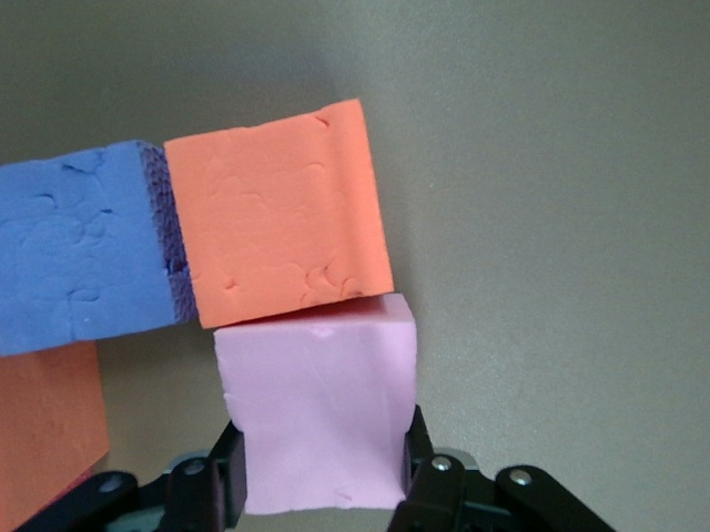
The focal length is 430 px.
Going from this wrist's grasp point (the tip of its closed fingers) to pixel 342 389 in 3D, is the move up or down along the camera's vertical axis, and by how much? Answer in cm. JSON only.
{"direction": "up", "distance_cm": 2.2}

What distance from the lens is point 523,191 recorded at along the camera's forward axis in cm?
18.7

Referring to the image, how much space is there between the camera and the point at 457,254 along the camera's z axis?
190 millimetres

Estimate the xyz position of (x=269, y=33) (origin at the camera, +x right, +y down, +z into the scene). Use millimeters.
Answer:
(-39, -102, 185)

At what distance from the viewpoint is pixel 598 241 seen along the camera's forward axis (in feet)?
0.616

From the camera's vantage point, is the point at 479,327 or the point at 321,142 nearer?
the point at 321,142

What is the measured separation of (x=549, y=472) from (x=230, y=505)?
14.8cm

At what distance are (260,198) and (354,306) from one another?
4.7cm

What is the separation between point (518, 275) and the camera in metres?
0.190

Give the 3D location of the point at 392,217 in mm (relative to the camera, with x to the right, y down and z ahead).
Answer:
(15, -22, 189)

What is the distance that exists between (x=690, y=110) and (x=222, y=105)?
20.2 centimetres

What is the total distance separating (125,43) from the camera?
0.613 ft

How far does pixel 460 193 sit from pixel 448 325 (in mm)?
59

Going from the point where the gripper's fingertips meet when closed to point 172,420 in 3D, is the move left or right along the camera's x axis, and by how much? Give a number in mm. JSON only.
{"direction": "left", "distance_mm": 75}

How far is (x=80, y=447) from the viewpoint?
0.180m

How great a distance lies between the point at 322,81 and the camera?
0.186 meters

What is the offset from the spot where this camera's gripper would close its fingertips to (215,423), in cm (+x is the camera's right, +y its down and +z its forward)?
(-5.5, 1.2, 3.4)

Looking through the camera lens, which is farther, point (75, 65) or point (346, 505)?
point (75, 65)

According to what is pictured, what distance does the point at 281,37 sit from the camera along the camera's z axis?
0.607ft

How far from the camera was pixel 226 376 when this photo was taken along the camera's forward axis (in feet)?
0.430

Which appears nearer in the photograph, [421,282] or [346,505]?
[346,505]

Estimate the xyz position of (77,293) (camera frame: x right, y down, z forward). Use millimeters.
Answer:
(-89, 8, 135)

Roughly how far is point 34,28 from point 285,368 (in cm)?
19.0

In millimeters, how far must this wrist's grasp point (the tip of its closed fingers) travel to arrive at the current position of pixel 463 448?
71

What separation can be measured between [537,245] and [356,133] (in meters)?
0.105
